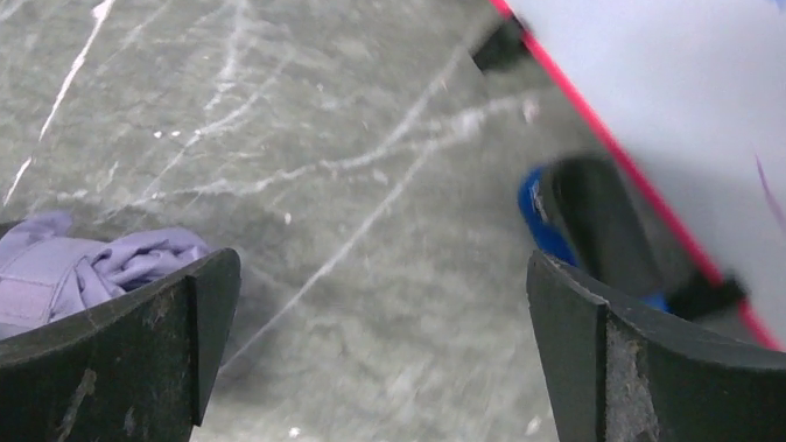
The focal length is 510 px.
Question: What is the Euclidean distance from the gripper fingertips to the whiteboard seen at <692, 39>, in inches?
Answer: about 6.1 inches

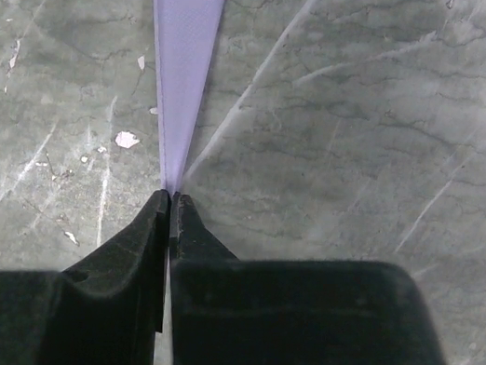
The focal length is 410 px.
Question: What is the Euclidean distance from the gripper fingertips to the thin lavender strap seen at <187, 74>, in inches?
Answer: about 1.9 inches

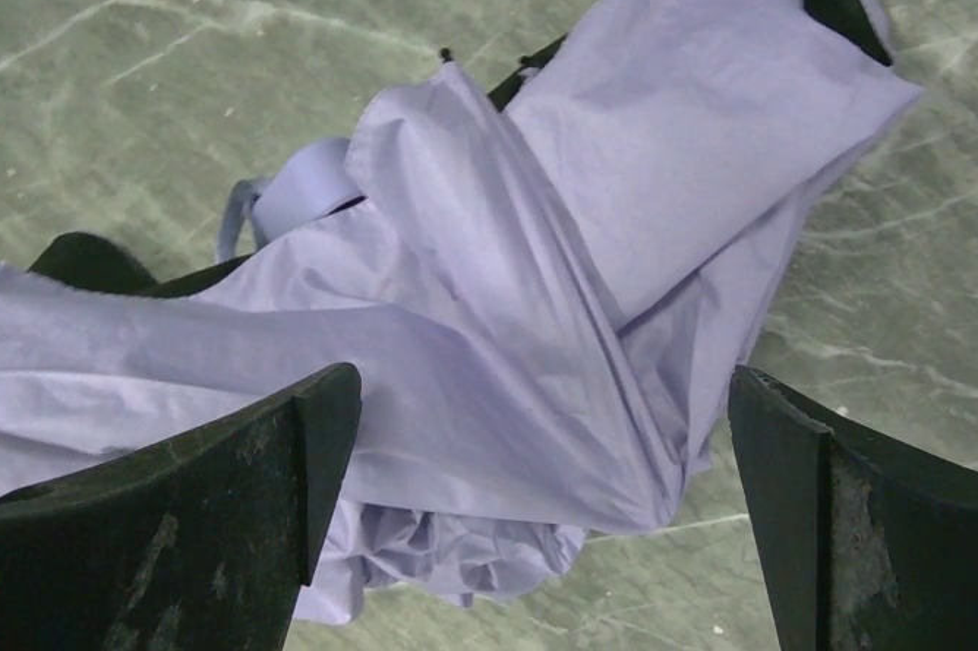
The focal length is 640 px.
Question: What is the Euclidean distance from the gripper fingertips to the fabric seen at <551, 274>, in inches?
Answer: about 1.4 inches

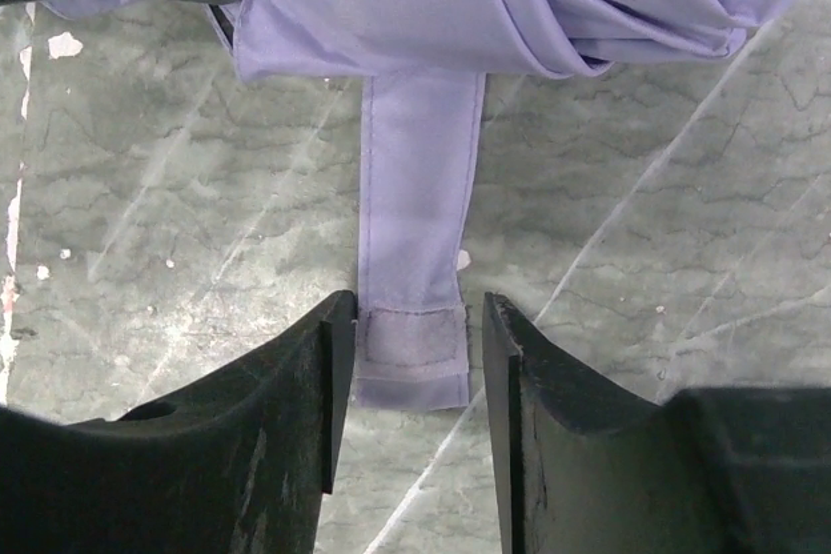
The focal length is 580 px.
Question: What is the Euclidean distance from the gripper fingertips to the strap seen at <418, 187>, in inches?
Answer: about 1.2 inches

